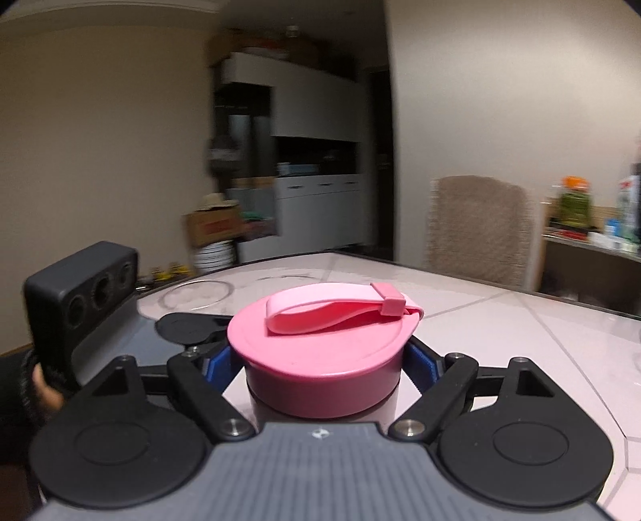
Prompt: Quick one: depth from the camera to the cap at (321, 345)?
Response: 12 cm.

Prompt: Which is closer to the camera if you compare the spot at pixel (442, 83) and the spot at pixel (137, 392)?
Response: The spot at pixel (137, 392).

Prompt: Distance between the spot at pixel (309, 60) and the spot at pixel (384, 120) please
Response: 103 cm.

